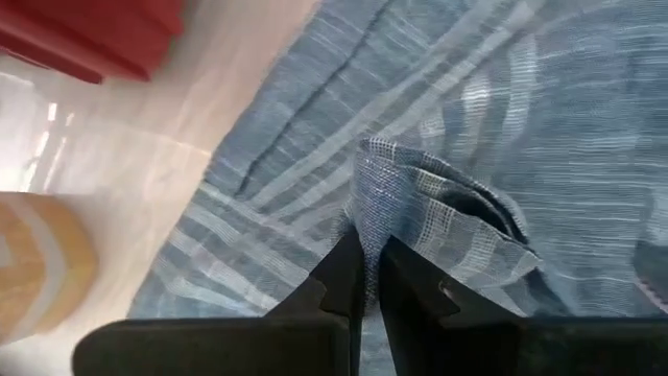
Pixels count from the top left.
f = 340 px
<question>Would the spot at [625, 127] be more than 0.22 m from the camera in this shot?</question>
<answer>No</answer>
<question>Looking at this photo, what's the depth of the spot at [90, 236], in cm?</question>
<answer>That's 19.8 cm.</answer>
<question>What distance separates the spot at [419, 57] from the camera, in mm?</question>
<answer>The camera is 163 mm from the spot at [419, 57].</answer>
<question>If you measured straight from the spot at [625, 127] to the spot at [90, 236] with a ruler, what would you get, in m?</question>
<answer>approx 0.280 m</answer>
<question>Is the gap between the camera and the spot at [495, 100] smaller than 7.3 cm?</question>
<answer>No</answer>
